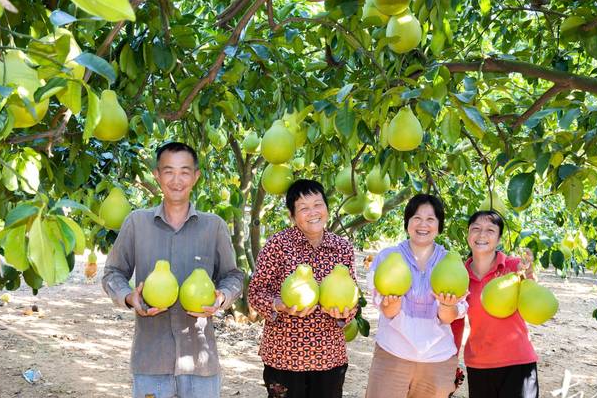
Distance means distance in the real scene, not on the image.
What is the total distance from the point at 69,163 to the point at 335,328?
1575mm

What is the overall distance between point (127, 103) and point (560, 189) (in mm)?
1710

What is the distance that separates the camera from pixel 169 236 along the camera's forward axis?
273cm

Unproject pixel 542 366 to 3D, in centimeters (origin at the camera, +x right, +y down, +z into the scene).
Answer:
(283, 194, 651)

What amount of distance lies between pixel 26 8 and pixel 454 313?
229cm

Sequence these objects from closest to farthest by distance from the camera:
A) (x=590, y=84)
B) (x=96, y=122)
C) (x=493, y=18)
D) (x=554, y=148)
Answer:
(x=96, y=122)
(x=554, y=148)
(x=590, y=84)
(x=493, y=18)

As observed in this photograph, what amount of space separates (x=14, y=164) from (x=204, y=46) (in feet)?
4.59

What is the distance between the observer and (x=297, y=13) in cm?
405

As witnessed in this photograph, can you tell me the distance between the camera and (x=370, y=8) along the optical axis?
7.13 feet

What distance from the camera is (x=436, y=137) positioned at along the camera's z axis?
476 cm

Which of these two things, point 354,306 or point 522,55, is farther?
point 522,55

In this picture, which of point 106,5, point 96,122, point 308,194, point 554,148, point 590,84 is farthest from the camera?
point 308,194

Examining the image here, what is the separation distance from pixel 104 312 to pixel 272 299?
600 cm

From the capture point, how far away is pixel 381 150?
2.66 metres

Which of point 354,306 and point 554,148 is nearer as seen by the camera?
point 554,148

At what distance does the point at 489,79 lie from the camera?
2756 mm

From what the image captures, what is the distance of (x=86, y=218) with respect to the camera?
3266mm

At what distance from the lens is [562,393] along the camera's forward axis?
17.5 feet

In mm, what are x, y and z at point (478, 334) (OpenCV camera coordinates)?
(977, 736, 3055)

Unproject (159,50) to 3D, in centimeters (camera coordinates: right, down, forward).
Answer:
(-54, -58, 223)

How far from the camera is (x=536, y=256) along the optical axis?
3649mm

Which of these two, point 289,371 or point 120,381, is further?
point 120,381

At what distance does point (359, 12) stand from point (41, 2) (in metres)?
1.28
